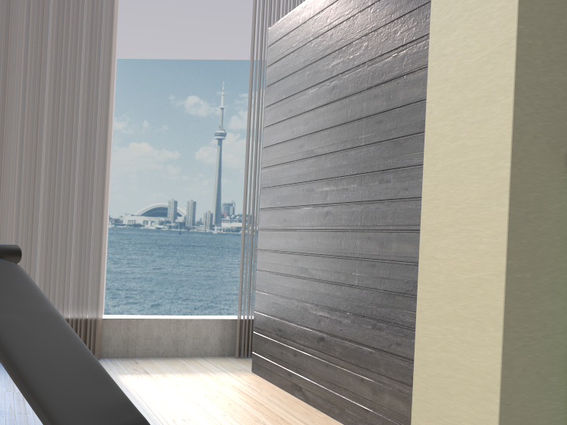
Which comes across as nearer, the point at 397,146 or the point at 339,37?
the point at 397,146

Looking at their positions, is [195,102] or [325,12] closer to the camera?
[325,12]

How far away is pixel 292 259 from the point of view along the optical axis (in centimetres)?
371

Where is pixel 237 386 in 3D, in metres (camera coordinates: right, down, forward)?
(-0.26, 0.97, 3.75)

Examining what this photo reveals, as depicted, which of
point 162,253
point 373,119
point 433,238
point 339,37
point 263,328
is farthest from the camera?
point 162,253

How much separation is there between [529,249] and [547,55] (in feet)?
0.86

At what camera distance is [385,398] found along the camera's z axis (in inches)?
109

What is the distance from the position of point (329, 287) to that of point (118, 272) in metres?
32.6

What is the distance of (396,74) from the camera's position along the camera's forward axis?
285 centimetres

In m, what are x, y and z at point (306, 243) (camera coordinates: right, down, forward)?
(0.12, 0.16, 3.56)

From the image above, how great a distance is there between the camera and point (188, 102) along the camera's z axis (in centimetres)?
3450

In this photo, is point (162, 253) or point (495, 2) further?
point (162, 253)

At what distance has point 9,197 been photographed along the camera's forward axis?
13.4 ft

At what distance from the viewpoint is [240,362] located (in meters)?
4.48

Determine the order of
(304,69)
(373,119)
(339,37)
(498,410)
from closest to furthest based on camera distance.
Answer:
1. (498,410)
2. (373,119)
3. (339,37)
4. (304,69)

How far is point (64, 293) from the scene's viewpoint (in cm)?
419

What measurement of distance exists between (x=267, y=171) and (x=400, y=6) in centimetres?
152

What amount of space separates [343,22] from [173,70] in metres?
32.5

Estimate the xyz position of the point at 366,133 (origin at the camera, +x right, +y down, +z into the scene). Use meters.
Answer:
(0.37, -0.35, 3.05)

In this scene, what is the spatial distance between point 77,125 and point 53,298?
110cm

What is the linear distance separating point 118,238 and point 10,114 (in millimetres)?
31311

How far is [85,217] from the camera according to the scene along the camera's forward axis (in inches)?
168

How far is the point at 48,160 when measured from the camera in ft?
13.7
